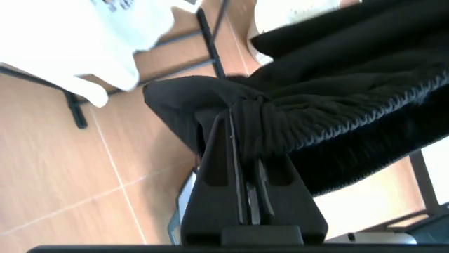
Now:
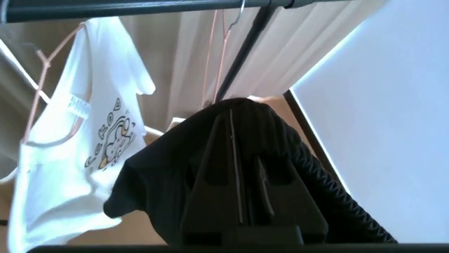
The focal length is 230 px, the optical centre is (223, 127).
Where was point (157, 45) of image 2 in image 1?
out of view
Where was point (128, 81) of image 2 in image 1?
out of view
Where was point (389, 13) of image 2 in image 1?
out of view
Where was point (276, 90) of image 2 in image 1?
out of view
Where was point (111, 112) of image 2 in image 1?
out of view
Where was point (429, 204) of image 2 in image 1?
out of view
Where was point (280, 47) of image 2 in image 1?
out of view
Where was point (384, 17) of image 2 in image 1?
out of view
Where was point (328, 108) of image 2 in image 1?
out of view
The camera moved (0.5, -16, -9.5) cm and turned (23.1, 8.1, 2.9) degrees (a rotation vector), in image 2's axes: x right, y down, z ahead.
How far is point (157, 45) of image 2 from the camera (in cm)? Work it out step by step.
In image 1: out of view, so can't triangulate
Estimated depth ≈ 69.5 cm
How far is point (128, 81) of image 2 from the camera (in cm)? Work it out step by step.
In image 1: out of view, so can't triangulate
Estimated depth ≈ 54.9 cm
